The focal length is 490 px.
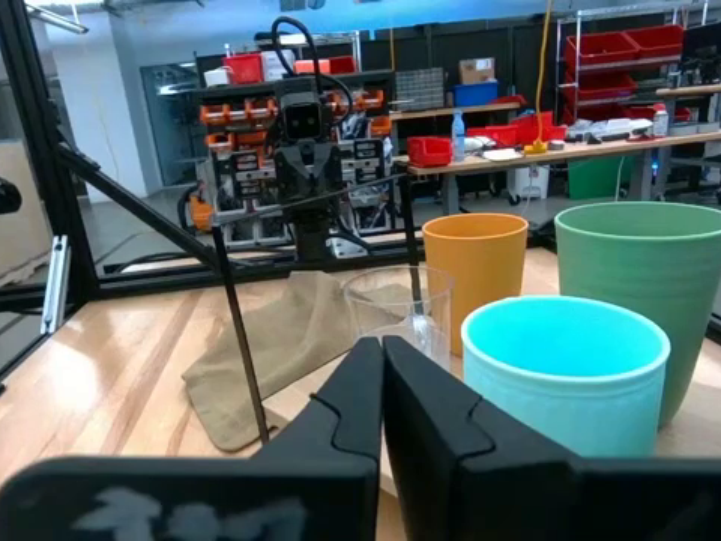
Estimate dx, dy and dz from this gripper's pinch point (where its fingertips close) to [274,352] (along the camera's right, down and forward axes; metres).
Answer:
(-0.090, 0.062, 0.370)

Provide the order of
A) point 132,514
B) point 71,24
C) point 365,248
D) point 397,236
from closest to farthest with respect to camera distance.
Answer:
point 132,514 → point 365,248 → point 397,236 → point 71,24

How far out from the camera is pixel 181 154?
4.93 metres

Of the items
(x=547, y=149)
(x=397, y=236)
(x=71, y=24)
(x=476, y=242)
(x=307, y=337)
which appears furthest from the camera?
(x=71, y=24)

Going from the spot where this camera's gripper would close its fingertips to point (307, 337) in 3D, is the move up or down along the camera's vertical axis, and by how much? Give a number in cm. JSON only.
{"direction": "down", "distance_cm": 4.7}

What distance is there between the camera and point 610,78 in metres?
3.93

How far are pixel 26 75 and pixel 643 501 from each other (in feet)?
2.54

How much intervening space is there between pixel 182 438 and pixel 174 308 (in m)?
0.29

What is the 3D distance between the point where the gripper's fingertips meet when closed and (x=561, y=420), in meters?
0.12

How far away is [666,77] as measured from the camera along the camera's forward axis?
12.612 feet

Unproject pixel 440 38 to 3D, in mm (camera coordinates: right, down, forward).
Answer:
(640, -1866, 3961)

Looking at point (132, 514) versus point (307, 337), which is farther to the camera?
point (307, 337)

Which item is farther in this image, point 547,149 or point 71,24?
point 71,24

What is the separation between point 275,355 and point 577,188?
387.4 cm

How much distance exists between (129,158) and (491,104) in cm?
352.0

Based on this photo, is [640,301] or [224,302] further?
[224,302]

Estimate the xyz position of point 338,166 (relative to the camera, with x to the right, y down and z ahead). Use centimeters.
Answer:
(-2.7, -12.7, 59.5)

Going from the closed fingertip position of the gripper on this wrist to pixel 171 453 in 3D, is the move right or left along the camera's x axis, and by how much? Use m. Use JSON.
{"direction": "left", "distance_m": 0.148}

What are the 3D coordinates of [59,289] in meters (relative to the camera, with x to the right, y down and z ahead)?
(-0.408, 0.025, 0.633)

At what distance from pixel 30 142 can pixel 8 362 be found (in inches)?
11.68

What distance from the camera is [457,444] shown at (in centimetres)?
6.2

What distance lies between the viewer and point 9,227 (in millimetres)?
3333

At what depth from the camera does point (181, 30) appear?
15.220ft

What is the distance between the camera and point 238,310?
13.23 inches

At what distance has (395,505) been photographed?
0.30 m

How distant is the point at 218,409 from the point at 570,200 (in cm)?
402.5

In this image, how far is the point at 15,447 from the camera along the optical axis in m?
0.38
